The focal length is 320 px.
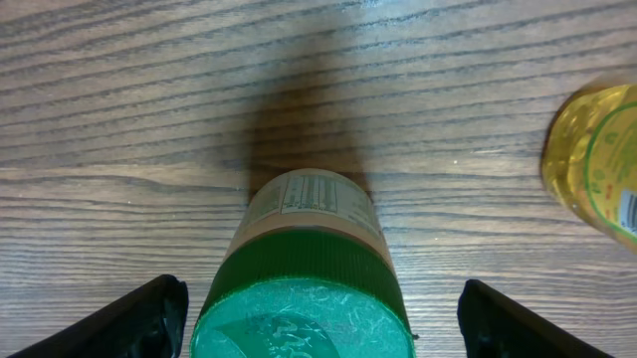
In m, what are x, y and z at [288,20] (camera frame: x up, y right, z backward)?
(0.067, -0.013, -0.135)

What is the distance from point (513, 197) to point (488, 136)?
37 millimetres

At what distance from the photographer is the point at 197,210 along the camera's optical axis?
16.9 cm

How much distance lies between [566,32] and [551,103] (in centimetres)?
3.0

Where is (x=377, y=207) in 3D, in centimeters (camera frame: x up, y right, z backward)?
(-1.4, 3.0, -16.6)

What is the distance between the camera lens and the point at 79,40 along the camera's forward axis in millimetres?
139

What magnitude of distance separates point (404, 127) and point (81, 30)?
5.84 inches

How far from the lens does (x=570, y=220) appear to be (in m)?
0.17

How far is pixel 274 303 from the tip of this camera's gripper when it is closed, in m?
0.02

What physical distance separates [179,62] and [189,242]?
0.306 feet

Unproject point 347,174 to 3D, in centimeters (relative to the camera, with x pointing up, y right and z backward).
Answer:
(0.3, 1.4, -16.0)

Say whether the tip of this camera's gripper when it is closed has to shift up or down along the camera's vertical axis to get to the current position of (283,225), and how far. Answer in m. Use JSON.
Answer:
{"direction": "up", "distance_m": 0.019}

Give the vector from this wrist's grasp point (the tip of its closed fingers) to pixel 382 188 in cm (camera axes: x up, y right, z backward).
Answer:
(2.9, 3.3, -6.7)

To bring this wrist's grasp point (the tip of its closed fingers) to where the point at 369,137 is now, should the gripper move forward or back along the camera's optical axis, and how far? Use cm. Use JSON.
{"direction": "forward", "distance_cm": 5.8}

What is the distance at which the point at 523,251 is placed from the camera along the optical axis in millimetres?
175

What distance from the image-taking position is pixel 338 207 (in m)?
0.12

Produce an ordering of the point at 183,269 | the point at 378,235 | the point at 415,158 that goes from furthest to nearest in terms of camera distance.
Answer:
the point at 183,269, the point at 415,158, the point at 378,235

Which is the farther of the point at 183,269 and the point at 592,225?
the point at 183,269

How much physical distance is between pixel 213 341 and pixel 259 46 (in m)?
0.11

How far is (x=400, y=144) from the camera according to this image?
154 millimetres

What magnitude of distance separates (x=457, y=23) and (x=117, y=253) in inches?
8.12

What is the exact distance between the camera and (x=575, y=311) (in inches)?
7.48

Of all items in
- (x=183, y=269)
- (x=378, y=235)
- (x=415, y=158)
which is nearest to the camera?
(x=378, y=235)

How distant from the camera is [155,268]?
0.18 metres

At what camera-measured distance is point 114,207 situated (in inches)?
6.66

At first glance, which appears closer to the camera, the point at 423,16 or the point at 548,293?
the point at 423,16

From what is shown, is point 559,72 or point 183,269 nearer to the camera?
point 559,72
